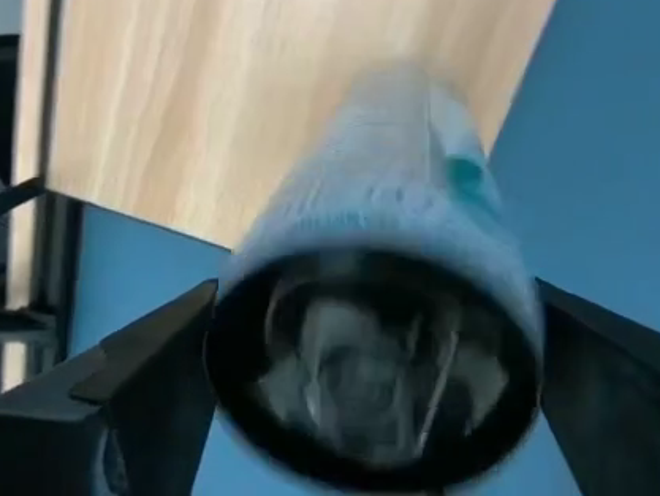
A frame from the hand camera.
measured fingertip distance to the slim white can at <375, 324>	1.2 centimetres
